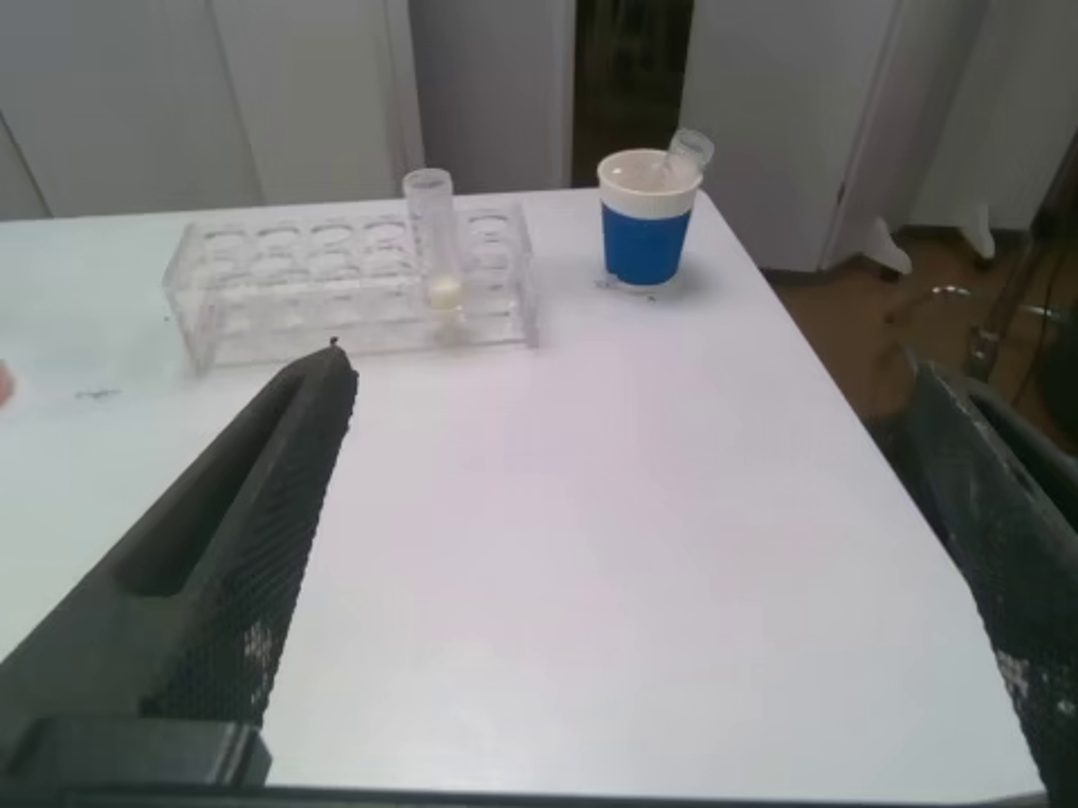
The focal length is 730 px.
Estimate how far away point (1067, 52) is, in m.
1.656
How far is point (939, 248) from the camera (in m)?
1.948
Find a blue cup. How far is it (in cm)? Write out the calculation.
Position in the image: (647, 180)
Endpoints: (621, 280), (656, 150)
Span in the image = √((656 - 621)² + (280 - 150)²) = 135 px
True span ≈ 10.1 cm
Depth = focal length × true span / span in the image = 730 × 10.1 / 135 = 54.6 cm
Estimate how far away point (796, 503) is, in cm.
42.2
